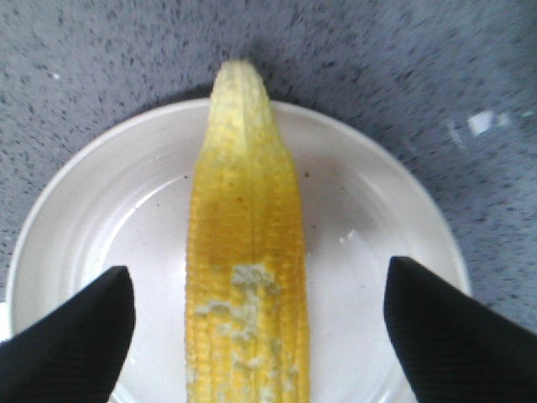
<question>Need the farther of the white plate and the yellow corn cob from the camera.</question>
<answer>I think the white plate.</answer>
